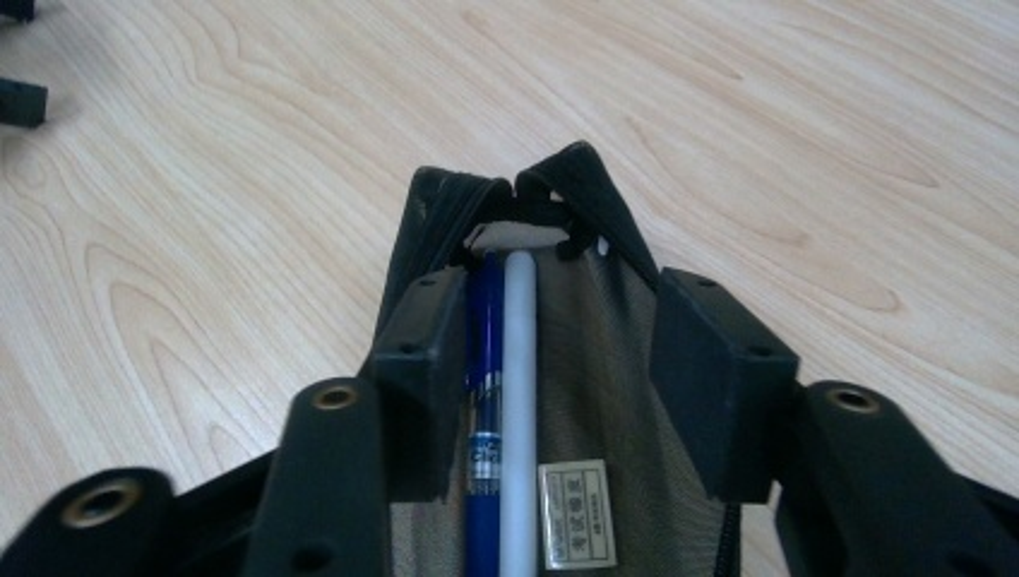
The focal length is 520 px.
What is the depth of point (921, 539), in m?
0.047
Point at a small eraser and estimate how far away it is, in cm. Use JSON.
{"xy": [577, 534], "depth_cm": 17.1}
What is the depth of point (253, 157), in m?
0.259
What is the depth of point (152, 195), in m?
0.253
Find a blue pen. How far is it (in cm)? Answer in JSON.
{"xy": [486, 277], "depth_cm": 21.0}
